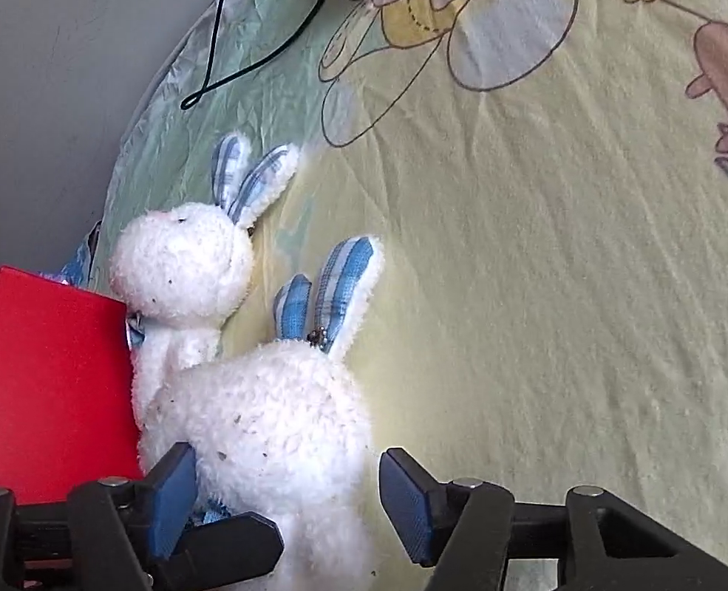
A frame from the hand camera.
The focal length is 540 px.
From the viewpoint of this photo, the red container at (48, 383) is 29.8 cm away.
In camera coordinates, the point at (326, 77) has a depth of 30.1 cm.
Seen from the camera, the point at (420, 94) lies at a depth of 22.8 cm.
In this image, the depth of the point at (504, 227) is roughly 17.3 cm.
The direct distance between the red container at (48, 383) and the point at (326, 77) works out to 25.0 cm.
